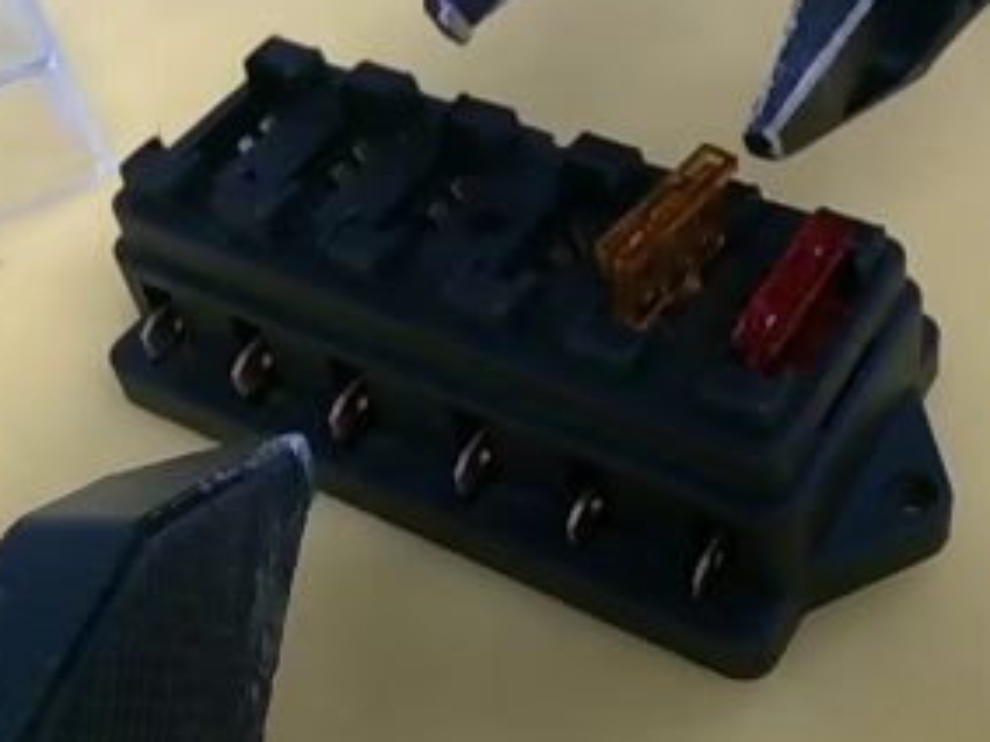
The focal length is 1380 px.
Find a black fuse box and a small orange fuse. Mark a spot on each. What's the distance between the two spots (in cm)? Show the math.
Black fuse box: pixel (362, 257), depth ≈ 15.1 cm
Small orange fuse: pixel (652, 257), depth ≈ 14.0 cm
Difference across the image ≈ 3.2 cm
Depth difference = 15.1 - 14.0 = 1.1 cm
Distance = sqrt(difference across the image^2 + depth difference^2) = sqrt(3.2^2 + 1.1^2) = 3.4 cm
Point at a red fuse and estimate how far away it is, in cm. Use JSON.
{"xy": [799, 302], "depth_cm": 13.7}
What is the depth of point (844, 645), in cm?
14.9
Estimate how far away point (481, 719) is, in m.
0.15
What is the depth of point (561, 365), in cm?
14.2
